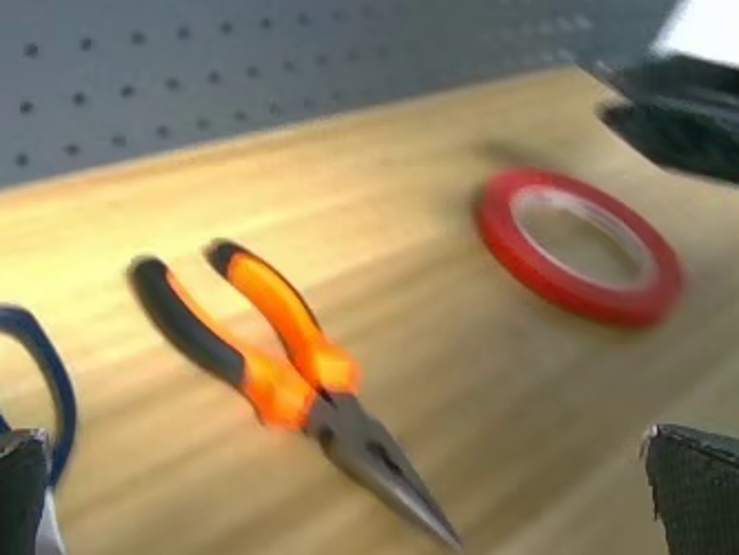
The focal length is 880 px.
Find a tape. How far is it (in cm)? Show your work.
Location: (640, 300)
Edge pixels: (482, 199), (678, 297)
Apparent span = sqrt((678 - 482)^2 + (297 - 199)^2) = 219 px
Physical span ≈ 11.2 cm
Depth = focal length * physical span / apparent span = 880 * 11.2 / 219 = 45.0 cm
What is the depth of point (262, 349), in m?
0.346
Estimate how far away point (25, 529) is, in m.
0.098
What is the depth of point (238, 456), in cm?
31.5
